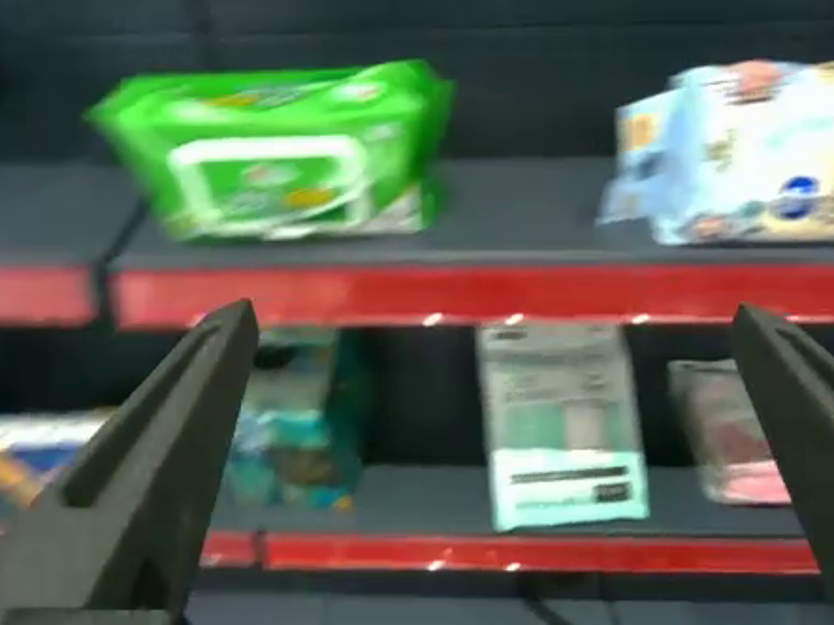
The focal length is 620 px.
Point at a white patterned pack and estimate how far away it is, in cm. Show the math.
Pixel: (829, 140)
Endpoints: (825, 62), (829, 241)
Apparent size = √((829 - 825)² + (241 - 62)²) = 179 px
Real size ≈ 11.2 cm
Depth = focal length · real size / apparent size = 620 · 11.2 / 179 = 38.8 cm
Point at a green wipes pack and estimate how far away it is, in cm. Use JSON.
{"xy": [273, 153], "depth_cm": 38.3}
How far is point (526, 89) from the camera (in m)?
0.599
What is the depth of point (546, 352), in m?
0.734
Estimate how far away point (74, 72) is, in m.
0.610
